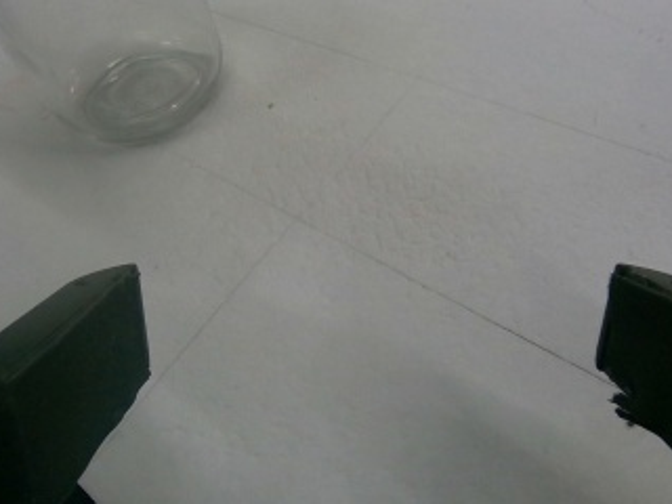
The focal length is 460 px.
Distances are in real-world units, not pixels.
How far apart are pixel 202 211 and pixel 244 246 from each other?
0.087ft

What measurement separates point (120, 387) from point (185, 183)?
12.5cm

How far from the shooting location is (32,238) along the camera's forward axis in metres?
0.183

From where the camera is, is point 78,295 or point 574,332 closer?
point 78,295

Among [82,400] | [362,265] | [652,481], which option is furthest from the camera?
[362,265]

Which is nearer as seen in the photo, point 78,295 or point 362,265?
point 78,295

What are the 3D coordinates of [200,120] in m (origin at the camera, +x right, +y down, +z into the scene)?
(-0.062, -0.060, 0.209)

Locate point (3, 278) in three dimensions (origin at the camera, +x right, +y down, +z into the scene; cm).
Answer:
(-12.9, 1.0, 17.4)

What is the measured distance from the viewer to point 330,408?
135mm

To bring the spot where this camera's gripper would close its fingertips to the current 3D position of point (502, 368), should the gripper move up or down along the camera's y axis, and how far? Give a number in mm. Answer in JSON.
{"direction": "down", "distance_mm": 28}

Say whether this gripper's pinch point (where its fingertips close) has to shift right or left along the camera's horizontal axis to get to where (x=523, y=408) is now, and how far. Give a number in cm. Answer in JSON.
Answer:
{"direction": "right", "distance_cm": 4.6}

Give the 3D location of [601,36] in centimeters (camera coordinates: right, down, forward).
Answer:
(12.3, -10.0, 21.2)

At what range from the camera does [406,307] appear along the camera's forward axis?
150mm

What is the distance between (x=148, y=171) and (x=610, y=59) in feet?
0.685

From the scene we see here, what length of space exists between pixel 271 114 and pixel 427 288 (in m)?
0.109

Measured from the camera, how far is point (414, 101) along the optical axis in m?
0.200

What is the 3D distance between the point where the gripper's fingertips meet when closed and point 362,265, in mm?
47

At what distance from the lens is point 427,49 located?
0.219 m

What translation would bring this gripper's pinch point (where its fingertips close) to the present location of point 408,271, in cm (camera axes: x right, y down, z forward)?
(1.8, 0.0, 4.4)

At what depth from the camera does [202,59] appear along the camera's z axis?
23.2cm

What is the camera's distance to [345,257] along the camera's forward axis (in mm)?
162

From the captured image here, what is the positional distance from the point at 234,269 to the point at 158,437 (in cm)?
5.9

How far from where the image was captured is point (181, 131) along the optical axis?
0.207 meters

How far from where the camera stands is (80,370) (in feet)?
0.220

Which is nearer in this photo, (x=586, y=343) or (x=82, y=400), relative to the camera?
(x=82, y=400)

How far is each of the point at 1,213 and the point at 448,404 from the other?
0.641ft

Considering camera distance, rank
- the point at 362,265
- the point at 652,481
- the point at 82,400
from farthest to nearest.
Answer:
1. the point at 362,265
2. the point at 652,481
3. the point at 82,400
